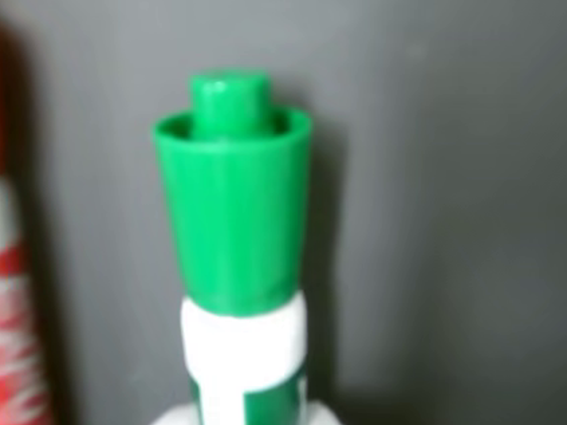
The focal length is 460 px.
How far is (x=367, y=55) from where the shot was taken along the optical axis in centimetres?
6.6

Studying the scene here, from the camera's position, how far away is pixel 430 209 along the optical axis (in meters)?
0.075

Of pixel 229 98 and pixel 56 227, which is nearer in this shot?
pixel 229 98

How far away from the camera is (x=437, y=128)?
69mm

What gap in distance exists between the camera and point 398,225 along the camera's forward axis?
0.252ft

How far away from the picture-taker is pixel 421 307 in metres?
0.083

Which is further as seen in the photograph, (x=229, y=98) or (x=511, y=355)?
(x=511, y=355)

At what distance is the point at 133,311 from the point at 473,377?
65 mm

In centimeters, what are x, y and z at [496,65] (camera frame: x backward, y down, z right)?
(-6.4, -2.0, 2.9)

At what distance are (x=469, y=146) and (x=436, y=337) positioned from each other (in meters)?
0.035

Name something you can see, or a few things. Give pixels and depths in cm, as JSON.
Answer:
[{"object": "barrel", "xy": [235, 396], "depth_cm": 6.5}]

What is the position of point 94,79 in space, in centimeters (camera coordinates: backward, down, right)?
(-7.3, -2.1, -3.0)

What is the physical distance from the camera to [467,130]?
0.225ft

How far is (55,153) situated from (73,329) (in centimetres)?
4.0

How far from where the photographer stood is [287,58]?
2.65 inches

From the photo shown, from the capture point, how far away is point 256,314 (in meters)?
0.061
